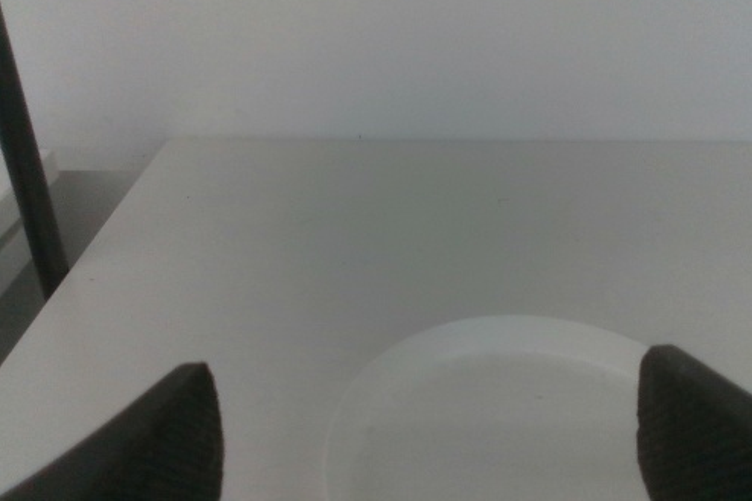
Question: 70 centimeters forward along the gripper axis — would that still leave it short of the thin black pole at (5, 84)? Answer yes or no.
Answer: no

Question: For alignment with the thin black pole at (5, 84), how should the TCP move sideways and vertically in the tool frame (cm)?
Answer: left: 22.9 centimeters, up: 0.2 centimeters

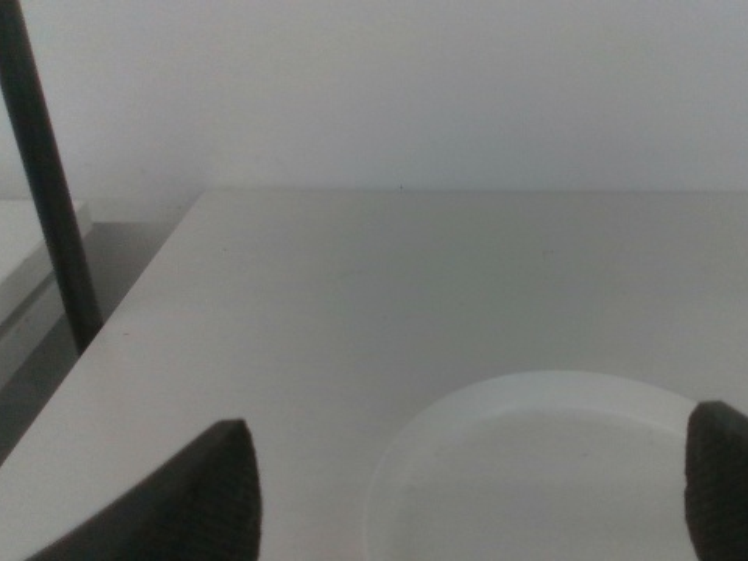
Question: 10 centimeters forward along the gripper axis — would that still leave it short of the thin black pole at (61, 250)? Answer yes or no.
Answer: yes

